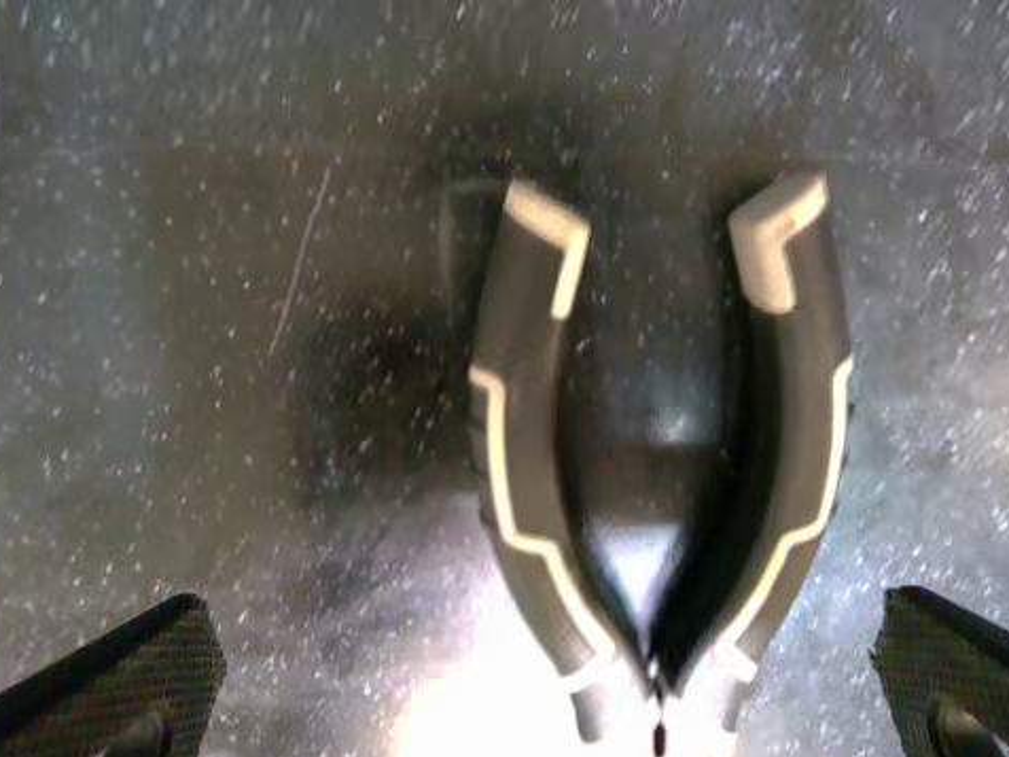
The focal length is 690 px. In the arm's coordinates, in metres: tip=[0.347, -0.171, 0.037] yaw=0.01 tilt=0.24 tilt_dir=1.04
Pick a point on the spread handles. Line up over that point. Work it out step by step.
Spread handles: pixel (533, 459)
Going straight down, the gripper lands at: (530, 600)
Offset right in the picture ≈ 0.000 m
Offset up in the picture ≈ 0.023 m
Picture right, in the arm's axes = (cos(yaw), sin(yaw)) = (cos(0.01), sin(0.01)) = (1.000, 0.010)
Picture up, in the arm's axes = (-sin(yaw), cos(yaw)) = (-0.010, 1.000)
Move = offset right × picture right + offset up × picture up = 0.000 × (1.000, 0.010) + 0.023 × (-0.010, 1.000) = (0.000, 0.023) m
Target = tip + move = (0.347, -0.171) + (0.000, 0.023) = (0.347, -0.148) m
Distance to move = √(0.000² + 0.023²) = 0.023 m
Lined up already (within 0.02 m)? 0.023 ≥ 0.02, so no
